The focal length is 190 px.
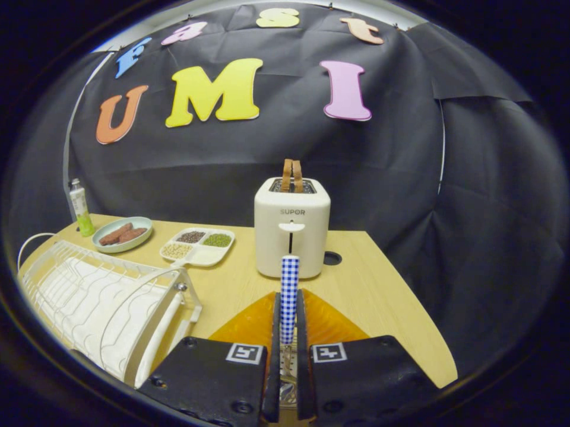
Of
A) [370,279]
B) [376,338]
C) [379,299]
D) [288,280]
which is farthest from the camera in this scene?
[370,279]

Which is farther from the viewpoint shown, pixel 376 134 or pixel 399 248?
pixel 399 248

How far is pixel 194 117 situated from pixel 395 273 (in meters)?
0.760

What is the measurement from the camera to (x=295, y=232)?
269 millimetres

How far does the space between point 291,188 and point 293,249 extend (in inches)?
5.00

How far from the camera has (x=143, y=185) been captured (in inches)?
22.13

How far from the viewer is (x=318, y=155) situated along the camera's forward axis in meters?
0.552

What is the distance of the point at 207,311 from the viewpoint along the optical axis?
23.1 cm

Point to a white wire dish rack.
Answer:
(100, 302)

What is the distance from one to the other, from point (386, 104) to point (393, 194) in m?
0.379

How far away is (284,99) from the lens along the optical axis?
49.4cm

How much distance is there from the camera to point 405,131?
0.512 m

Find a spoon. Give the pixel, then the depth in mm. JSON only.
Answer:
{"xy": [290, 296], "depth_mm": 121}

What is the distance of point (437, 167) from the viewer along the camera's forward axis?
1.769 feet

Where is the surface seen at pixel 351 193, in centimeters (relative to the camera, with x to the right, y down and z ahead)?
(21.4, -7.6, 58.7)

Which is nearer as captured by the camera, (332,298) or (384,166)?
(332,298)

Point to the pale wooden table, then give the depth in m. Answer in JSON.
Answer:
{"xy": [379, 296], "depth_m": 0.270}

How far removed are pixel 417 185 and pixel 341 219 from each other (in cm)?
33.5

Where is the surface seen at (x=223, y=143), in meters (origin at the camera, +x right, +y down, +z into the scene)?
(-0.191, -0.249, 0.536)

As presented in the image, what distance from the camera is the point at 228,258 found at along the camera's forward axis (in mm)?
382
